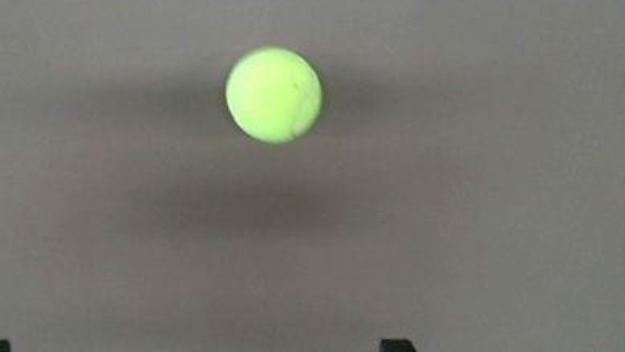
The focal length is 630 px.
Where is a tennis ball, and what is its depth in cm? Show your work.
Location: (275, 97)
Opposite edges: (225, 95), (322, 95)
Size in the image = 322 - 225 = 97 px
True size ~ 6.6 cm
Distance from the camera = focal length * true size / size in the image = 630 * 6.6 / 97 = 42.9 cm
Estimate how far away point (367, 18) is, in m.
0.453
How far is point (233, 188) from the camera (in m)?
0.490
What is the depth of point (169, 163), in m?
0.487
